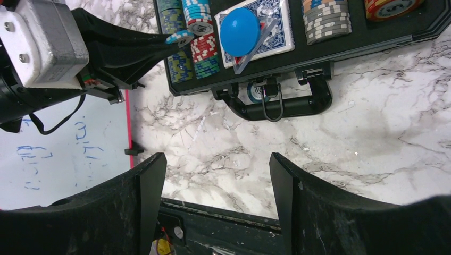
range to the blue button from gripper tips: 6.4 inches
the poker chip near column 326, row 15 left/right of gripper: right
forward reach from the jaw tips to the poker chip near column 326, row 15: 4.9 inches
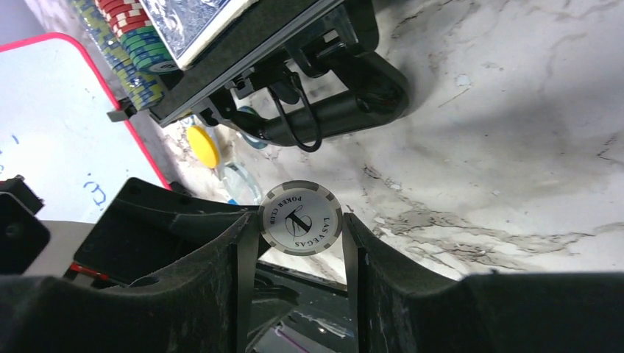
range to the whiteboard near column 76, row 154 from gripper tips: 16.9 inches
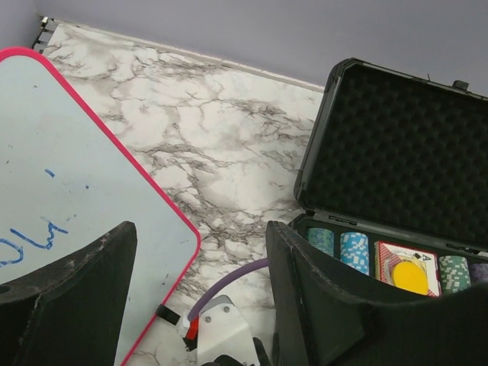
range to the yellow button from gripper tips: 15.6 inches
